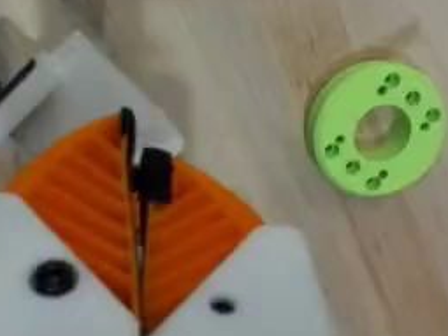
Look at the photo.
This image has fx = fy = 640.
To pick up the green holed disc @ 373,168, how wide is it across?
8.6 cm.
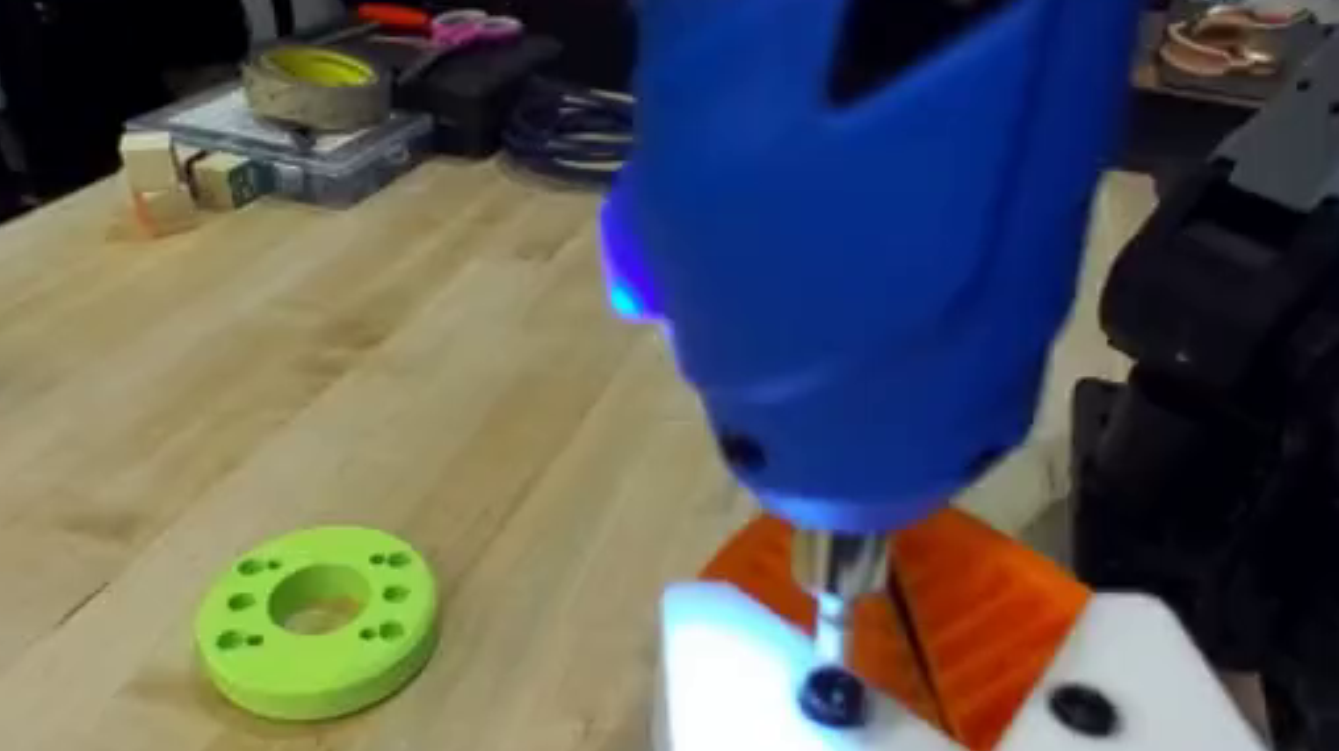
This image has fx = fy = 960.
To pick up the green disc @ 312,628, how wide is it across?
8.7 cm.
